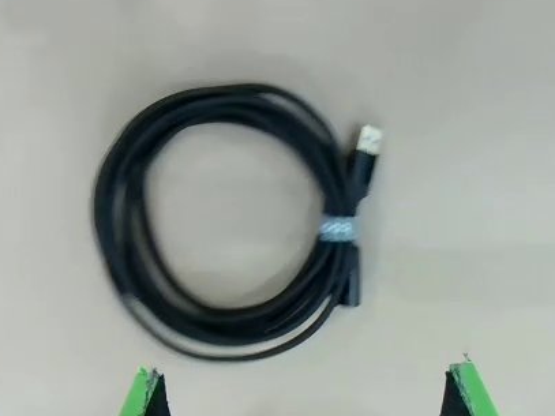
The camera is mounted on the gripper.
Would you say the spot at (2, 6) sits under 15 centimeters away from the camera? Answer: Nope
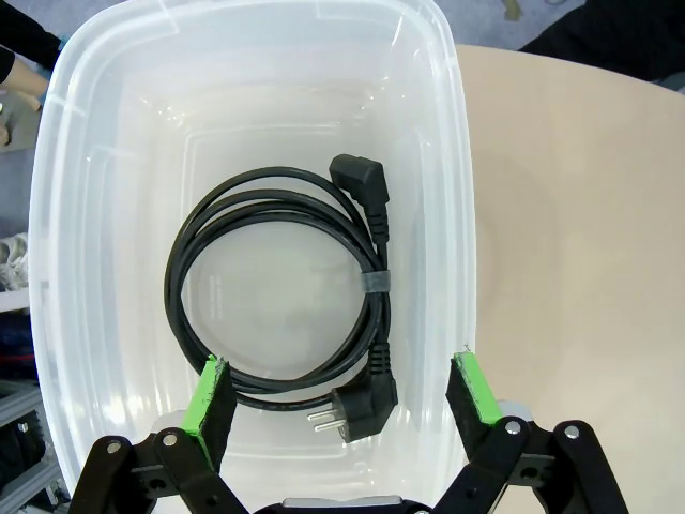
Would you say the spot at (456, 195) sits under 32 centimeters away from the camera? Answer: Yep
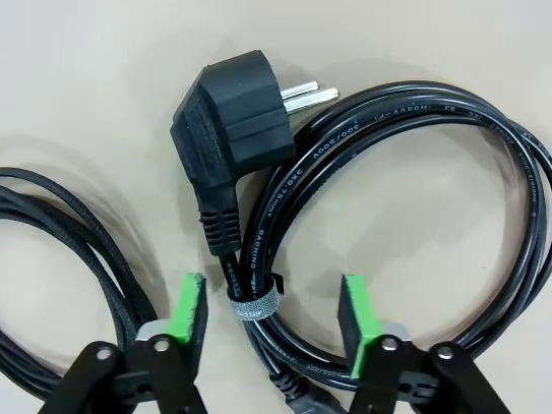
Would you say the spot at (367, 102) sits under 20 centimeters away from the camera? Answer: Yep
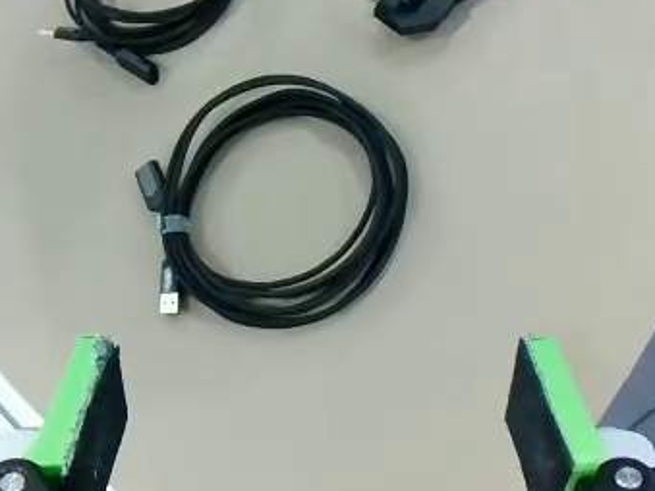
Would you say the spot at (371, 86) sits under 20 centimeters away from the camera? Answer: Nope
